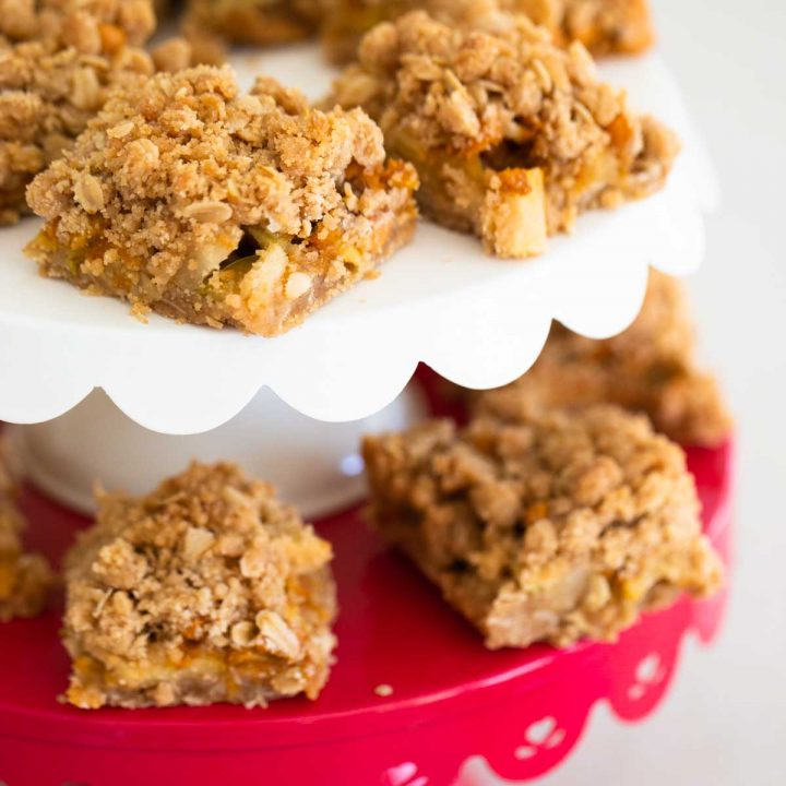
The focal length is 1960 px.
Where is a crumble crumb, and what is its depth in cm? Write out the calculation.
Pixel: (221, 201)
Opposite edges: (31, 204), (414, 201)
Size in pixels = sqrt((414 - 31)^2 + (204 - 201)^2) = 383 px
Real size: about 7.0 cm
Distance = focal length * real size / size in pixels = 1960 * 7.0 / 383 = 35.8 cm
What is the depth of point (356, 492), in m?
0.470
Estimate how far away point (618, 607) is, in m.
0.410
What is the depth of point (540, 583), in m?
0.403
